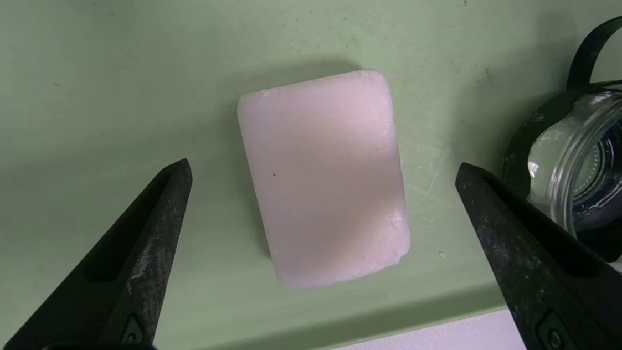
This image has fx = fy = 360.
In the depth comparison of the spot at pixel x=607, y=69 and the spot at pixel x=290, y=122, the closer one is the spot at pixel x=290, y=122.
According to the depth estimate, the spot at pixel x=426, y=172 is 17 centimetres from the camera.
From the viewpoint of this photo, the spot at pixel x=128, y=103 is 15 centimetres away.
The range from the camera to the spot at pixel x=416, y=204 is 18 centimetres.
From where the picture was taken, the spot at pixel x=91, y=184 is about 16 centimetres away.
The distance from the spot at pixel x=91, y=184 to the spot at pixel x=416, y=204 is 15 centimetres.
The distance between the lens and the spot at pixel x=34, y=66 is 15 centimetres.
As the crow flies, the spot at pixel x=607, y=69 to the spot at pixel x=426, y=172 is 10 centimetres.
